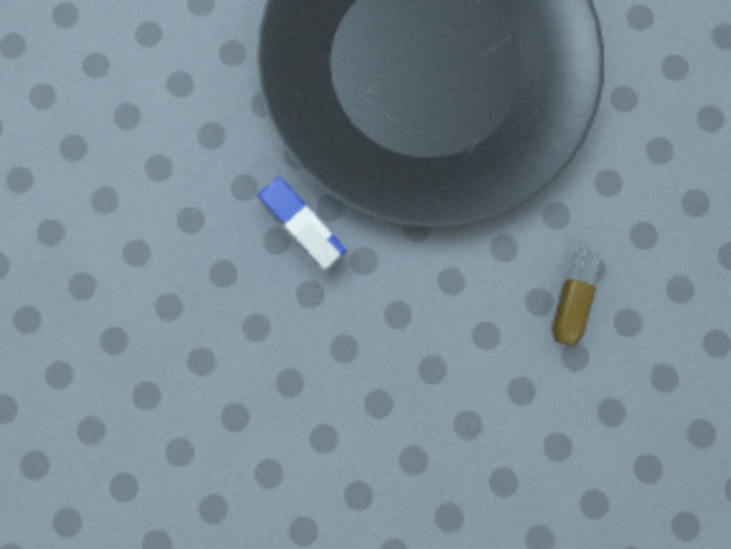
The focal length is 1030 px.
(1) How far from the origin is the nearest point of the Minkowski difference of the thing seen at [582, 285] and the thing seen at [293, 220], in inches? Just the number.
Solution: 4.3
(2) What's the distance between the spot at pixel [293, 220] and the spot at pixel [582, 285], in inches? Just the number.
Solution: 5.8
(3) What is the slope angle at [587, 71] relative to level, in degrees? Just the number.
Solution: 23
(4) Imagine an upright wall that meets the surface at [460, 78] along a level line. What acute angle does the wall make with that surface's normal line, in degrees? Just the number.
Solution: 0
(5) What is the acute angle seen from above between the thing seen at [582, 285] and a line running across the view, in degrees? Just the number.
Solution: 73
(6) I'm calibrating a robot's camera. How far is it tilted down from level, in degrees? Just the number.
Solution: 84
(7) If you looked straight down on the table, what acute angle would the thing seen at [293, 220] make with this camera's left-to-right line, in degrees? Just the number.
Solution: 48
